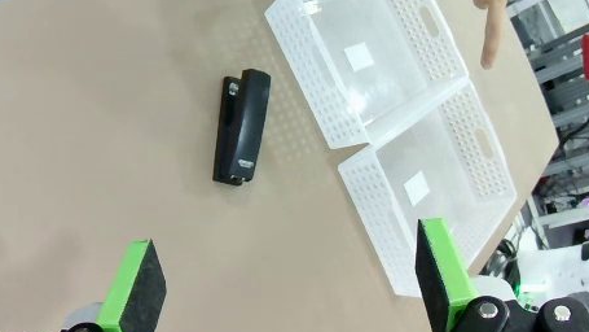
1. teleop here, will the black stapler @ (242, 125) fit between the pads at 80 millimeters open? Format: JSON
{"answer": true}
